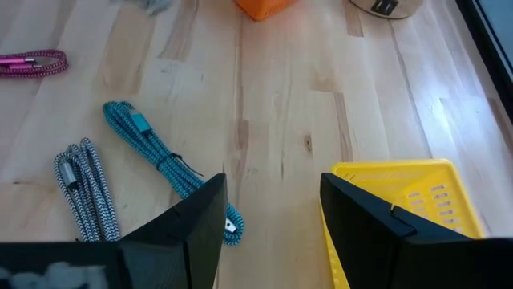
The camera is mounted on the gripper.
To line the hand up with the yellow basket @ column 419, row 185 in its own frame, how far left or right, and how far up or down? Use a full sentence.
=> Aligning the claw with the yellow basket @ column 419, row 185 in the tool frame takes 14.0 centimeters to the right and 6.2 centimeters down.
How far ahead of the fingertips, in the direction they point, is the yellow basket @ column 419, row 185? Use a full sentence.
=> The axial distance from the jaws to the yellow basket @ column 419, row 185 is 11.3 centimeters.
